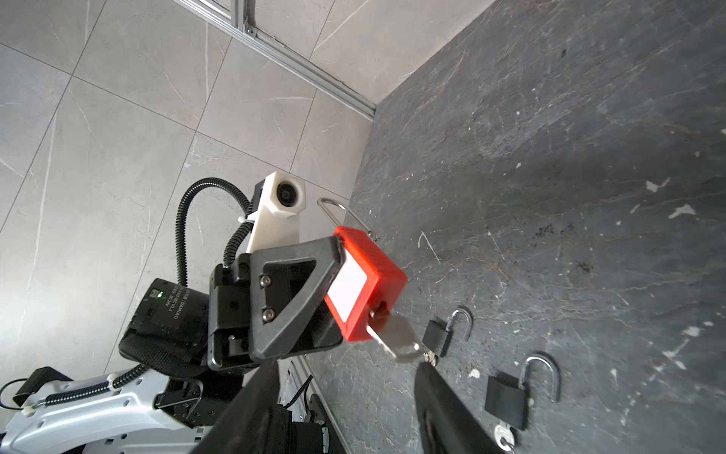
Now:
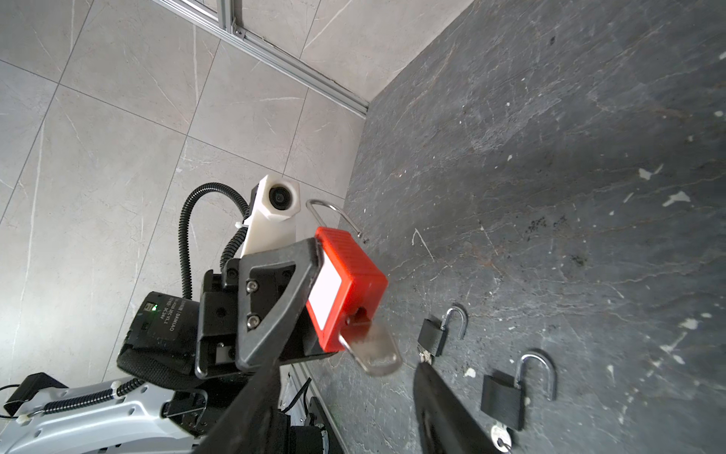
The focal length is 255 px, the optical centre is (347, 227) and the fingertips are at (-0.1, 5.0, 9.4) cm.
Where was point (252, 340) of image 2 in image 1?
[269, 332]
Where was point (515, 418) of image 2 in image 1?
[519, 418]
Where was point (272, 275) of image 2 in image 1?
[283, 270]
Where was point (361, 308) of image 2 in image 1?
[383, 302]
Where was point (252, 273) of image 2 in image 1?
[265, 268]
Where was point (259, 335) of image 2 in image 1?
[277, 327]
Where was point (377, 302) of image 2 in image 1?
[396, 298]
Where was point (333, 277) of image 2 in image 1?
[357, 273]
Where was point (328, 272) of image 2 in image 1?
[350, 269]
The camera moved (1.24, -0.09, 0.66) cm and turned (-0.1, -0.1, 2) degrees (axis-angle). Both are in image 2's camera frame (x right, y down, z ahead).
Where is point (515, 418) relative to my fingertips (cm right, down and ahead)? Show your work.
Match in image 1: (519, 418)
Lens distortion: small, but non-square pixels can throw off triangulation
Depth ~ 20.0 cm
Right of the camera ~ 13.3 cm
Down from the camera ~ 14.1 cm
Offset = (right, down, depth) - fingertips = (13.3, 14.1, 20.0) - (-0.1, 5.0, 9.4) = (13.4, 9.1, 10.6) cm
Would closing now pinch that exact spot? no
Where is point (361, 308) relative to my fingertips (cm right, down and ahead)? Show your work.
Match in image 1: (383, 302)
Lens distortion: small
With the camera's turn undone = (383, 302) rotated by (0.1, 0.1, -2) degrees = (386, 300)
Shift in x = 386 - 361 = 25 px
Pixels from centre = 386 - 347 = 39 px
Depth = (focal length * move right - pixels from centre * move ahead) / shift = (255 * 1.24 - 39 * 0.66) / 25 = (316.2 - 25.74) / 25 = 290.46 / 25 = 11.6 cm
Right of the camera ~ 0.6 cm
Down from the camera ~ 3.4 cm
Offset = (right, down, depth) - fingertips = (0.6, 3.4, 11.6) - (-0.1, 5.0, 9.4) = (0.7, -1.6, 2.2) cm
Would closing now pinch that exact spot? no
